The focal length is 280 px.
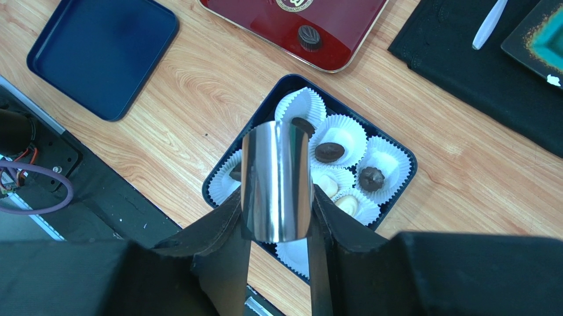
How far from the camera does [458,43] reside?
35.3 cm

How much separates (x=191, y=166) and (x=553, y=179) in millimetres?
450

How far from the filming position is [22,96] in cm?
43.6

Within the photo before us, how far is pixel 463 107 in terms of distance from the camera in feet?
1.160

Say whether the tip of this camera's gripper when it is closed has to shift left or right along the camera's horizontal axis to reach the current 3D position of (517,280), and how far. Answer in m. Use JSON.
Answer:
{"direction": "right", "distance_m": 0.027}

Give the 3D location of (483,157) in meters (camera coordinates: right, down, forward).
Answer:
(0.253, 0.001, 0.345)

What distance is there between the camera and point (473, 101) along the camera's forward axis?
345 millimetres

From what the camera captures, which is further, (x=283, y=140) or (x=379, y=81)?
(x=379, y=81)

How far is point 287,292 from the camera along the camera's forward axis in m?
0.360

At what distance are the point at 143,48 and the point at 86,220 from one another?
0.856 ft

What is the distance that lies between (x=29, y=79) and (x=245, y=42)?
34.6 cm

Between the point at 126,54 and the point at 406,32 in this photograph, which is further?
the point at 126,54

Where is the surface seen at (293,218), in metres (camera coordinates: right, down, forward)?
(0.006, 0.023, 0.106)

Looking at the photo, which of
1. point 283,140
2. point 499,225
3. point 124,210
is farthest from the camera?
point 124,210

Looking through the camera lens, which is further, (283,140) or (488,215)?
(488,215)

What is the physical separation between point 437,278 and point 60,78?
54.9 centimetres

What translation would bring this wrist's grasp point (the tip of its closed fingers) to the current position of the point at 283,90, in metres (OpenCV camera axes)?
(0.008, -0.096, 0.187)

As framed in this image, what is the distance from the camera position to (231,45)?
40.1 cm

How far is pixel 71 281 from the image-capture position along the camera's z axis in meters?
0.031

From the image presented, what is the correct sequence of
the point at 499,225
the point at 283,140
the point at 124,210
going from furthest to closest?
the point at 124,210
the point at 499,225
the point at 283,140

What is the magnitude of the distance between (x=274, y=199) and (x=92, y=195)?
399mm

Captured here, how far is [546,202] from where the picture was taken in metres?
0.332

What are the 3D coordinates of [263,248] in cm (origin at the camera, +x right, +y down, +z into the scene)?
(-1.7, 11.1, 34.3)

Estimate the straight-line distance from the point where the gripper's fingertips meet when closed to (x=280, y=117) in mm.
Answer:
207

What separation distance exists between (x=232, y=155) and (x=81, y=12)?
13.61 inches

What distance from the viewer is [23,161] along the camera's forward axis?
40.7 centimetres

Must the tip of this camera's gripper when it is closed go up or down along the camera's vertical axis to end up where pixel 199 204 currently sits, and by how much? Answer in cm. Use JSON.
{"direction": "down", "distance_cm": 4.7}
